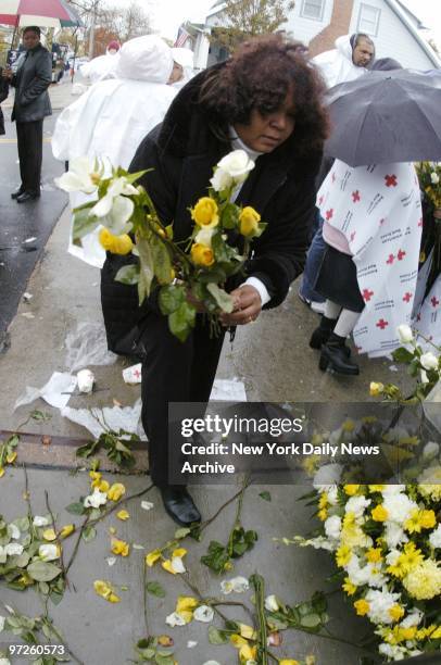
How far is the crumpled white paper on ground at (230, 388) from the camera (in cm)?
332.8
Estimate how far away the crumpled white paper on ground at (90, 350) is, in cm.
351.0
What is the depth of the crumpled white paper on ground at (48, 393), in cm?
306.2
